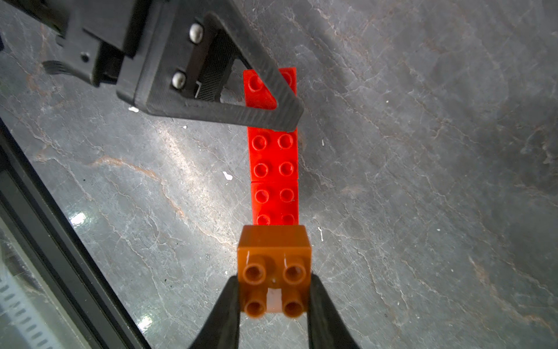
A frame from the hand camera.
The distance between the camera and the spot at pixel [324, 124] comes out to 19.8 centimeters.
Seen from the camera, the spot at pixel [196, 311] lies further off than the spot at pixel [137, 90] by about 14.2 centimeters.
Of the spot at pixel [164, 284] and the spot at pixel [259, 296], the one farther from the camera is the spot at pixel [164, 284].
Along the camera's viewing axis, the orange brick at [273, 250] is 8.2 centimeters out.
